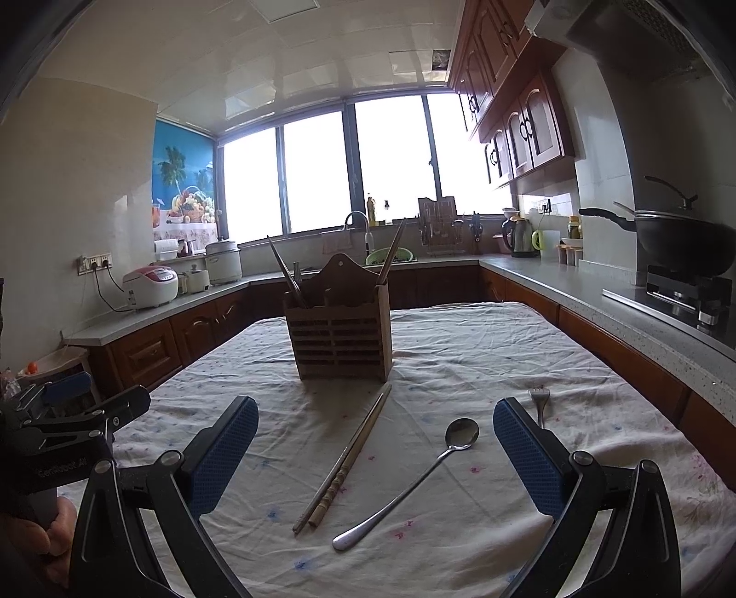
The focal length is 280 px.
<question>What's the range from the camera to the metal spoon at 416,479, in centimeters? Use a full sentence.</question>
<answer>Relative to the camera, the metal spoon at 416,479 sits at a depth of 22 centimeters.</answer>
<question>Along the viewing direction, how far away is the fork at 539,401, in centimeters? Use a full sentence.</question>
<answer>The range from the camera to the fork at 539,401 is 28 centimeters.</answer>
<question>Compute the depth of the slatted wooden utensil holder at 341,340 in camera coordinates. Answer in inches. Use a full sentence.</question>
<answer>The slatted wooden utensil holder at 341,340 is at a depth of 16 inches.</answer>
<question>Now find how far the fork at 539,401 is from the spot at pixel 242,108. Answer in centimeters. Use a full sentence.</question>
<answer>The distance from the spot at pixel 242,108 to the fork at 539,401 is 275 centimeters.</answer>
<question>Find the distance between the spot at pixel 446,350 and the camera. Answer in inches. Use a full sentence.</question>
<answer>From the lens, the spot at pixel 446,350 is about 19 inches away.</answer>
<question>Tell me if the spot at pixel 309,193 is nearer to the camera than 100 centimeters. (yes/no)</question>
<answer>No.</answer>
